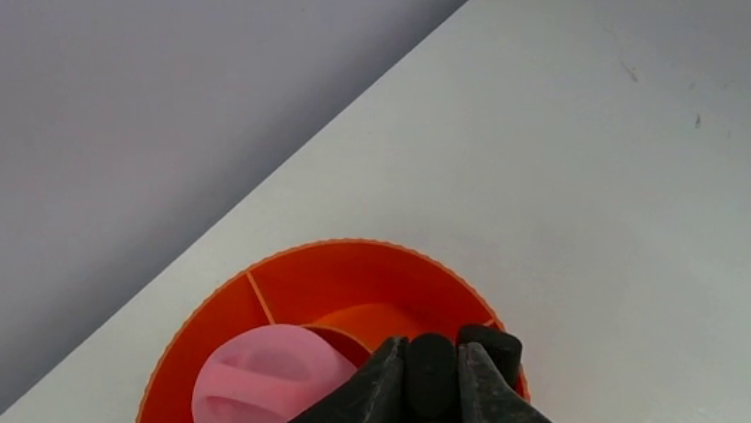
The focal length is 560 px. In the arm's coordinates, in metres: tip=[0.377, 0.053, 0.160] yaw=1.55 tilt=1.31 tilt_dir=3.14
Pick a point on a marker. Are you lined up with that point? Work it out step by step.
Marker: at (432, 378)
Where the gripper would land if it went straight down: (435, 351)
Offset right in the image: about 0.003 m
Offset up in the image: about -0.015 m
Image right, in the arm's axes = (cos(yaw), sin(yaw)) = (cos(1.55), sin(1.55)) = (0.021, 1.000)
Image up, in the arm's axes = (-sin(yaw), cos(yaw)) = (-1.000, 0.021)
Move = offset right * image right + offset up * image up = 0.003 * (0.021, 1.000) + (-0.015) * (-1.000, 0.021) = (0.015, 0.003) m
New position = tip + move = (0.377, 0.053) + (0.015, 0.003) = (0.392, 0.056) m
Distance to move = sqrt(0.015^2 + 0.003^2) = 0.015 m
Lined up (within 0.02 m)? 0.015 < 0.02, so yes
